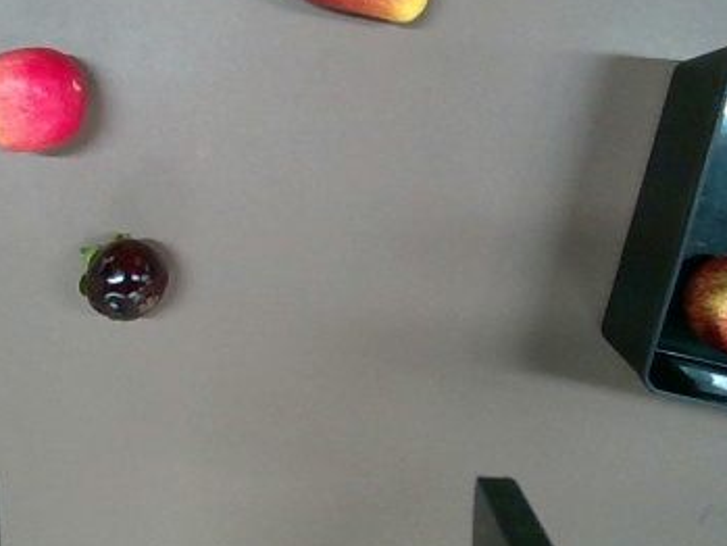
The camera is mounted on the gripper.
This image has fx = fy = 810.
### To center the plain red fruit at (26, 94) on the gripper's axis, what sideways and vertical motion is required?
left 6.5 inches / up 4.3 inches

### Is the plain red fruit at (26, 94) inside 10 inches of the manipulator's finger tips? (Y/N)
N

